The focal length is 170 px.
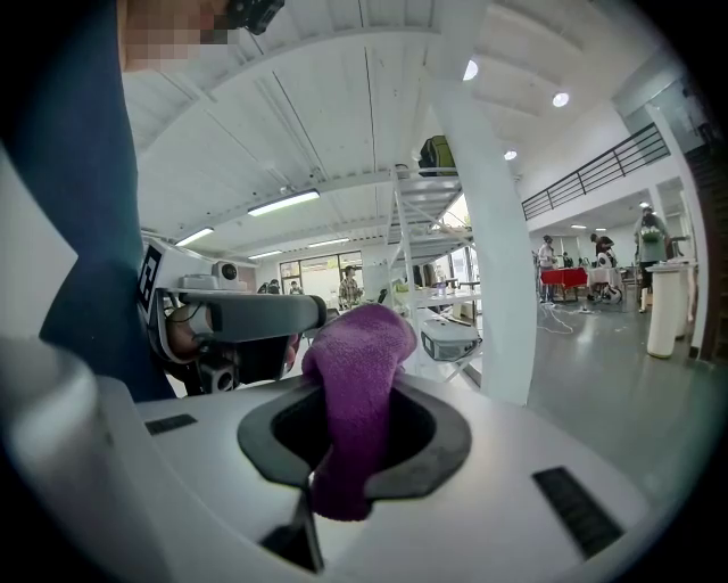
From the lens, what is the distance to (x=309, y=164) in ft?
6.39

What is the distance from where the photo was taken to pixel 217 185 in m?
1.84

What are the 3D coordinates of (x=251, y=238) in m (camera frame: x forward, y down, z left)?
(4.192, -1.343, 3.039)

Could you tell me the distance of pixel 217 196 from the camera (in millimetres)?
2074

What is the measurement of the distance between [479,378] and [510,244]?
1162 millimetres

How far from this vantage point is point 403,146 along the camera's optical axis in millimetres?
1786

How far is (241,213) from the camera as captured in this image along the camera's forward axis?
2569mm

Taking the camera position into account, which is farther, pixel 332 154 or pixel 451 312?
pixel 451 312

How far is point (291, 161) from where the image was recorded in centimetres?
182.1

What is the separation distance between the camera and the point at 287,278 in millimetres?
5046

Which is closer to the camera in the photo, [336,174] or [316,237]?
[336,174]

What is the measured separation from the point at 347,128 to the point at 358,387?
2225 millimetres

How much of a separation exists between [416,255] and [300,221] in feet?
10.13

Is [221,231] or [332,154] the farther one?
[221,231]

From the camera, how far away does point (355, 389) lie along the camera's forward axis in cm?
7.5

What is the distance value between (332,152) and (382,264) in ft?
11.18

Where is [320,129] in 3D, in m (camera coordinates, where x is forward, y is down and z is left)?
(1.411, -1.669, 0.441)
